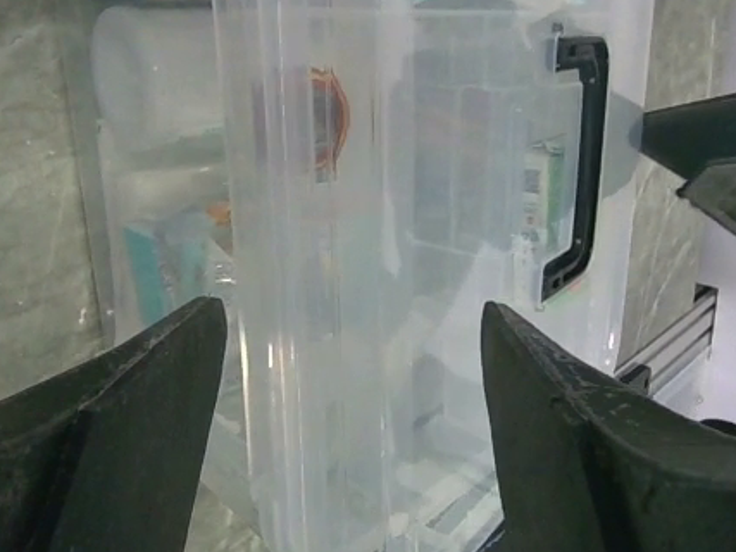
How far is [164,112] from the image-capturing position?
24.9cm

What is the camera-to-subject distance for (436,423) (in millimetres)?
210

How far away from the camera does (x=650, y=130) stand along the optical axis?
25.5 cm

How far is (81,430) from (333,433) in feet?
0.33

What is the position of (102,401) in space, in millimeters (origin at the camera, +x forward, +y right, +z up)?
(89, -34, -16)

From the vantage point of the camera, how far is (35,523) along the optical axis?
2.79 inches

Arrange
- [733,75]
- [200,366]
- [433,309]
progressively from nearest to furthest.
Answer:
1. [200,366]
2. [433,309]
3. [733,75]

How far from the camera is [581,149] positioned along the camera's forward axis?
0.752ft

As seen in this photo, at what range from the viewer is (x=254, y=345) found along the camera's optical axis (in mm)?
164

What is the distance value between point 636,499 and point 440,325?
13.8cm

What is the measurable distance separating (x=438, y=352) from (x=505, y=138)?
68 millimetres

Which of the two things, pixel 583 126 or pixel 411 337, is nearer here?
pixel 411 337

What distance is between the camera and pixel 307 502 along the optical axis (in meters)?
0.17

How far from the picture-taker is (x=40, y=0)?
0.21m

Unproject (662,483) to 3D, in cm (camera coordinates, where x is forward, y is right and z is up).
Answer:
(5.8, 2.5, -1.8)

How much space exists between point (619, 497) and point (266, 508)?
0.13 metres

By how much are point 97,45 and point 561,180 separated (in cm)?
16.6

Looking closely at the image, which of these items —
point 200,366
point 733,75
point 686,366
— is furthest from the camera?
point 686,366

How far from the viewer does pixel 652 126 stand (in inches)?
10.00

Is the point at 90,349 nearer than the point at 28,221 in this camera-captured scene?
No

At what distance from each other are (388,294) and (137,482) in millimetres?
89

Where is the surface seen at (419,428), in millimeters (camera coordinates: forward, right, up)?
(205, 16, -45)

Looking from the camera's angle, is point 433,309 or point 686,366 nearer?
point 433,309
